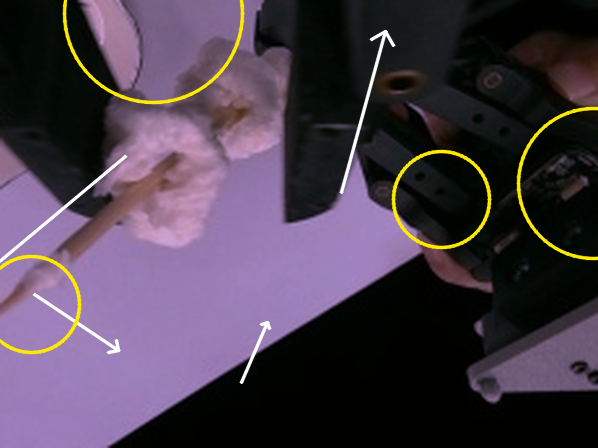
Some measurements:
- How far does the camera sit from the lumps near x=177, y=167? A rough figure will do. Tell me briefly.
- Roughly 0.10 m from the viewpoint.
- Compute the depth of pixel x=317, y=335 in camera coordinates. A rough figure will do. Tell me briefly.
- 1.10 m, roughly.
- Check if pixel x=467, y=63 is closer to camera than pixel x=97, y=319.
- yes
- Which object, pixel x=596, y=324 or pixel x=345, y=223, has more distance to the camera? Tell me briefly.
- I'd go with pixel x=345, y=223.
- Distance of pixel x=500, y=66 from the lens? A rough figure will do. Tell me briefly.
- Approximately 0.17 m.
